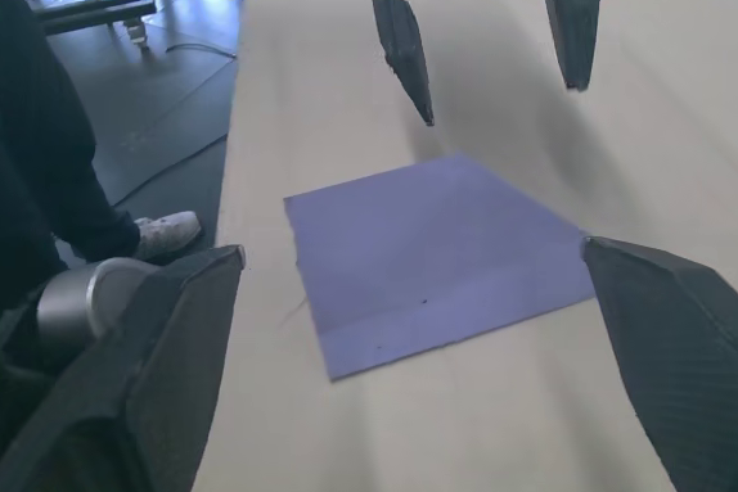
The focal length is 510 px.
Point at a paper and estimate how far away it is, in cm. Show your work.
Pixel: (431, 254)
Edge pixels: (306, 290), (561, 219)
Span in the image = √((561 − 306)² + (290 − 219)²) = 265 px
True span ≈ 11.2 cm
Distance = focal length × true span / span in the image = 510 × 11.2 / 265 = 21.6 cm
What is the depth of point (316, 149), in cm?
24.9
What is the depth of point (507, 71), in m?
0.277
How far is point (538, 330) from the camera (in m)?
0.186
